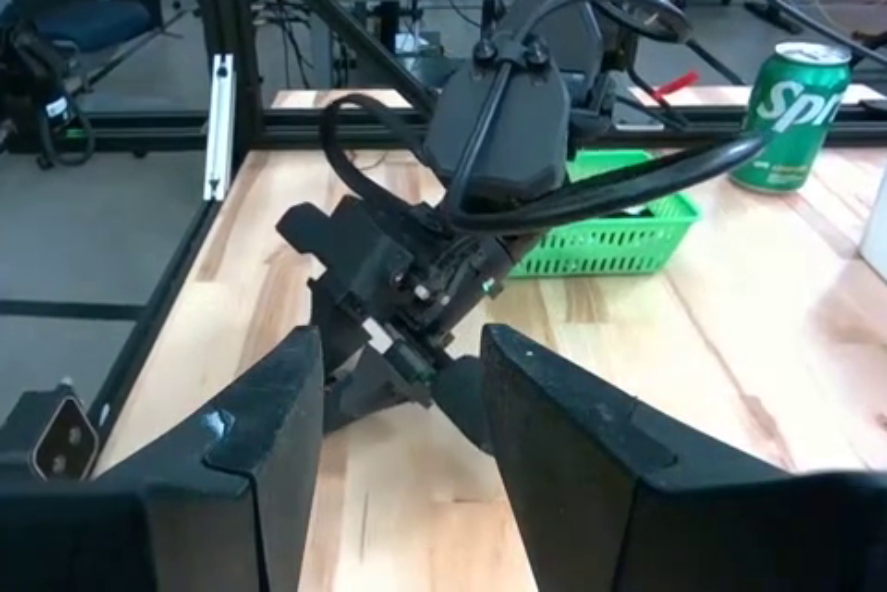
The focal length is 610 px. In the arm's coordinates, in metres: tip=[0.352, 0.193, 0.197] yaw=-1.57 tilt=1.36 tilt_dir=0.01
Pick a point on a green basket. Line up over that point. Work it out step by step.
Green basket: at (614, 246)
Spot straight below the gripper: below the picture
Error right in the picture: about 0.164 m
Error up in the picture: about 0.288 m
Picture right, in the arm's axes = (cos(yaw), sin(yaw)) = (cos(-1.57), sin(-1.57)) = (0.001, -1.000)
Picture up, in the arm's axes = (-sin(yaw), cos(yaw)) = (1.000, 0.001)
Move = error right * picture right + error up * picture up = 0.164 * (0.001, -1.000) + 0.288 * (1.000, 0.001) = (0.288, -0.164) m
New position = tip + move = (0.352, 0.193) + (0.288, -0.164) = (0.640, 0.029) m
Distance to move = sqrt(0.288^2 + (-0.164)^2) = 0.331 m
Lined up to begin with (within 0.02 m)? 0.331 >= 0.02, so no
